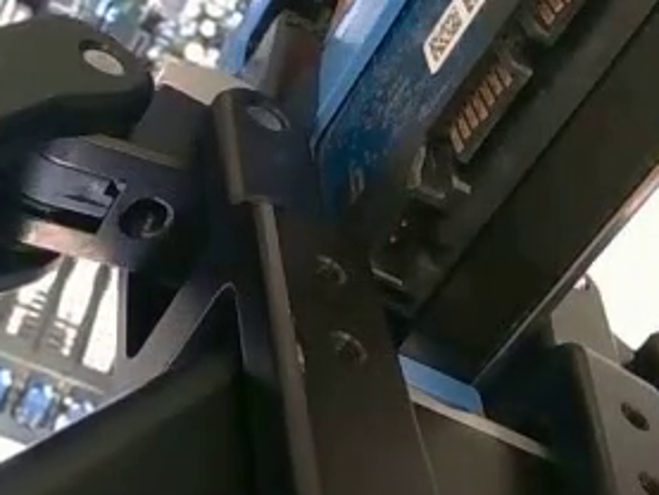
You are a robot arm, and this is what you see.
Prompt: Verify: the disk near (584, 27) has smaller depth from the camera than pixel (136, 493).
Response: no

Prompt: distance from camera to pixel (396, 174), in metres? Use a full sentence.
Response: The depth of pixel (396, 174) is 0.110 metres.

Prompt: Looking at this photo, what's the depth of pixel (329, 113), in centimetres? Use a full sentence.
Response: Relative to the camera, pixel (329, 113) sits at a depth of 13.1 centimetres.

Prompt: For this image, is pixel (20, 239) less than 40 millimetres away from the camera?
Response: no

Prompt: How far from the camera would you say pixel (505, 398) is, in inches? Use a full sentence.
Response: Pixel (505, 398) sits 4.5 inches from the camera.

